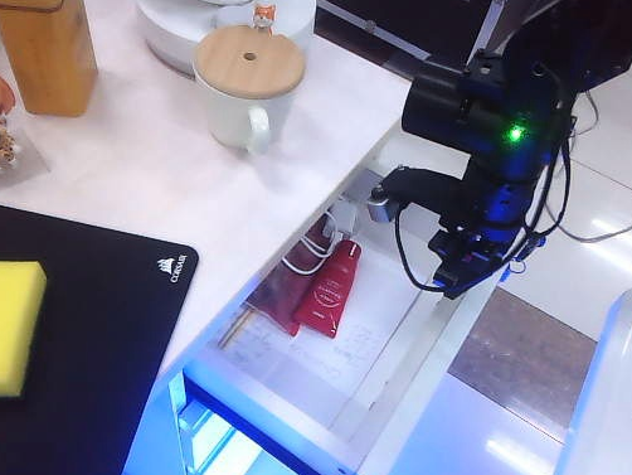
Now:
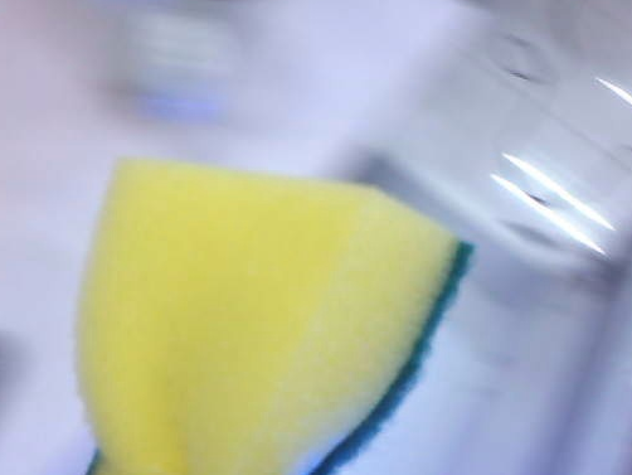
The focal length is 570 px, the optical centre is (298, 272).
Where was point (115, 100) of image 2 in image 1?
[238, 155]
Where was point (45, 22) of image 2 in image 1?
[205, 124]
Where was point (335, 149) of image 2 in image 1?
[348, 169]
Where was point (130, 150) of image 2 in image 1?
[246, 175]
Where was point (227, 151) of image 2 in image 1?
[292, 173]
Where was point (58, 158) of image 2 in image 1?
[215, 180]
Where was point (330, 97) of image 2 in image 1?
[345, 145]
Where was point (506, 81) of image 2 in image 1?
hidden
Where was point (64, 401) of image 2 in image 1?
[225, 272]
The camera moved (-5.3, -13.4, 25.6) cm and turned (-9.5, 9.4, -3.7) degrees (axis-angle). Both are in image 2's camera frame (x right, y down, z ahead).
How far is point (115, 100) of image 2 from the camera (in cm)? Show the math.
In image 1: (238, 155)
Lens distortion: small
Without the rotation = (238, 155) rotated by (9.5, -9.4, 3.7) degrees = (147, 39)
Shift in y = 39 - 100 = -61 px
Pixels from centre = 39 - 272 = -233 px
Depth = (focal length * move down - pixels from centre * move ahead) / shift = (570 * (-13.4) - (-233) * 25.6) / (-61) = (-7638 - (-5964.8)) / (-61) = -1673.2 / (-61) = 27.4 cm
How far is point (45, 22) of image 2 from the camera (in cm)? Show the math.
In image 1: (205, 124)
Lens distortion: small
Without the rotation = (205, 124) rotated by (9.5, -9.4, 3.7) degrees = (110, -1)
Shift in x = 110 - 45 = 65 px
Pixels from centre = 110 - 298 = -188 px
Depth = (focal length * move right - pixels from centre * move ahead) / shift = (570 * (-5.3) - (-188) * 25.6) / 65 = (-3021 - (-4812.8)) / 65 = 1791.8 / 65 = 27.6 cm
